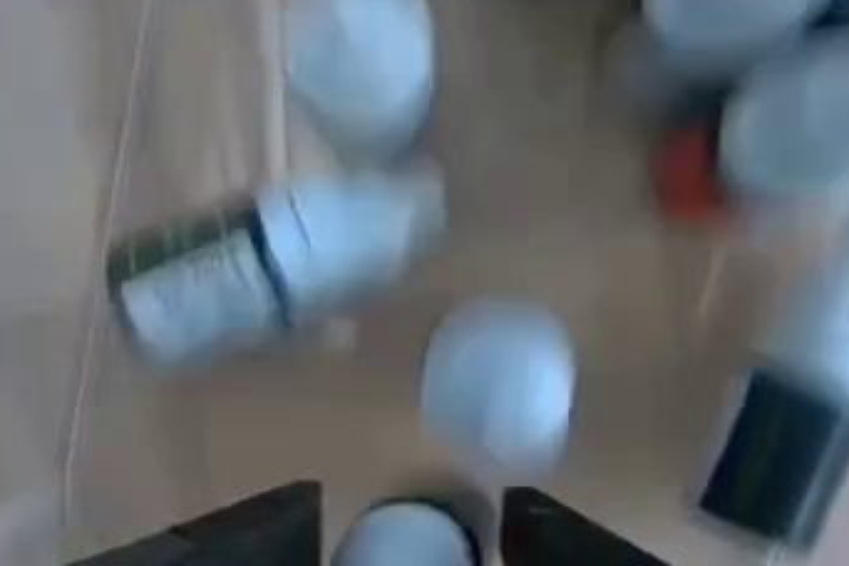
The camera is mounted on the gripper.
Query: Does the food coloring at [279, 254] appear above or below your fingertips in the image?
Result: above
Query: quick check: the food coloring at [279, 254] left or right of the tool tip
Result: left
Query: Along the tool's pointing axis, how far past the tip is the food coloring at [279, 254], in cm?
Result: approx. 1.3 centimeters
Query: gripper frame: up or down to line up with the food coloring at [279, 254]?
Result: up
